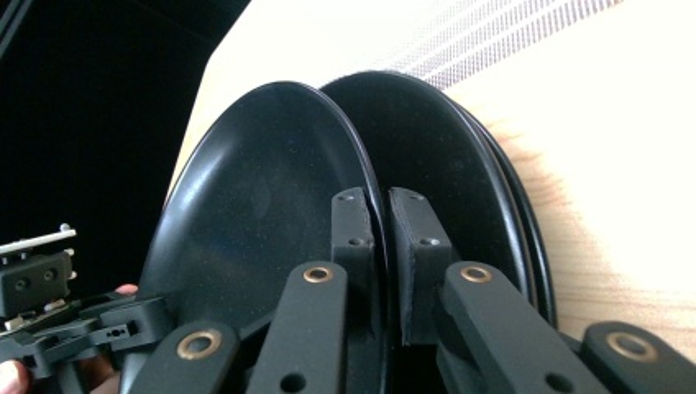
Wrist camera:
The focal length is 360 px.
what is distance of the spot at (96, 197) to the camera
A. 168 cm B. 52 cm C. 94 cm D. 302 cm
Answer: C
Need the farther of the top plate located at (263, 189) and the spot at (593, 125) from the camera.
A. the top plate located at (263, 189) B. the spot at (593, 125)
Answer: A
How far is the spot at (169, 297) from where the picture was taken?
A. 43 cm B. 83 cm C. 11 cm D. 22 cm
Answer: D
